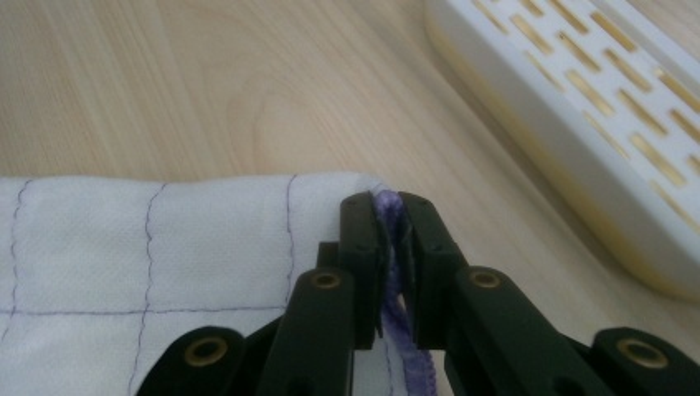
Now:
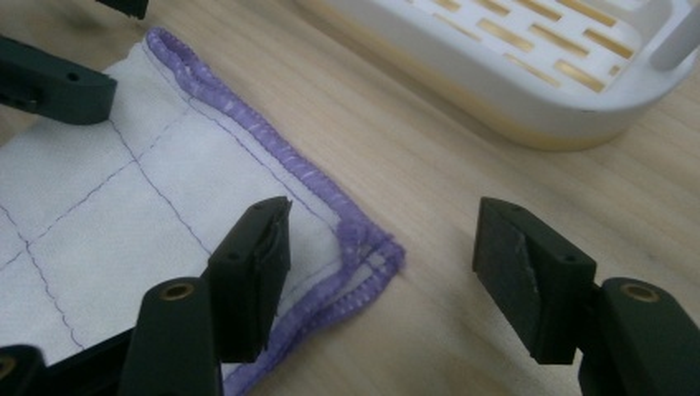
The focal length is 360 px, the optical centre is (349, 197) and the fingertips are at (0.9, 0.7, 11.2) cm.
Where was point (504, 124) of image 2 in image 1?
[628, 255]
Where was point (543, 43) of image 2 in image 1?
[694, 177]
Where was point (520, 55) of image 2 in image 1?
[669, 188]
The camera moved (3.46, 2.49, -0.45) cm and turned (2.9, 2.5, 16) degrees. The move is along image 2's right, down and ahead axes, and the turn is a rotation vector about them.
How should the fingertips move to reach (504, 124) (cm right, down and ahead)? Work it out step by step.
Match in image 1: (628, 255)
Lens distortion: small
Corrected for the turn = (628, 255) rotated by (-2.9, -2.5, -16) degrees = (612, 196)
Disparity in x = 612 - 504 = 108 px
Pixels from centre = 612 - 349 = 263 px
Depth = (focal length · move right - pixels from centre · move ahead) / disparity = (360 · 3.46 - 263 · (-0.45)) / 108 = (1245.6 - (-118.35)) / 108 = 1363.95 / 108 = 12.6 cm
Right of the camera = (x - centre x) · depth / focal length = (504 - 349) · 12.6 / 360 = 5.4 cm
Down from the camera = (y - centre y) · depth / focal length = (124 - 197) · 12.6 / 360 = -2.6 cm
Offset = (right, down, depth) - fingertips = (5.4, -2.6, 12.6) - (0.9, 0.7, 11.2) = (4.5, -3.3, 1.4) cm
Between the fingers? no
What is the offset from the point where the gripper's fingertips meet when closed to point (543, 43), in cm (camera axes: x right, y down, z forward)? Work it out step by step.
Match in image 1: (694, 177)
Lens distortion: small
Corrected for the turn = (694, 177) rotated by (-2.9, -2.5, -16) degrees = (647, 108)
Disparity in x = 647 - 543 = 104 px
Pixels from centre = 647 - 349 = 298 px
Depth = (focal length · move right - pixels from centre · move ahead) / disparity = (360 · 3.46 - 298 · (-0.45)) / 104 = (1245.6 - (-134.1)) / 104 = 1379.7 / 104 = 13.3 cm
Right of the camera ≈ 7.3 cm
Down from the camera ≈ -5.8 cm
Offset = (right, down, depth) - fingertips = (7.3, -5.8, 13.3) - (0.9, 0.7, 11.2) = (6.4, -6.5, 2.1) cm
Between the fingers? no
